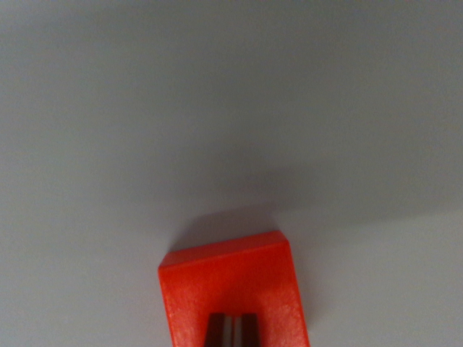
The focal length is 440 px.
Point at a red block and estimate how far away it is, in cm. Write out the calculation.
Position in the image: (234, 277)
Endpoints: (167, 314), (297, 287)
Size in pixels = √((297 - 167)² + (314 - 287)²) = 133 px
True size ≈ 4.4 cm
Depth = focal length · true size / size in pixels = 440 · 4.4 / 133 = 14.6 cm
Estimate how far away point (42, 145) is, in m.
0.16
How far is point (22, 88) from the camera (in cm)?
16.0
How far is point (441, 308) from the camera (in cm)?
16.8
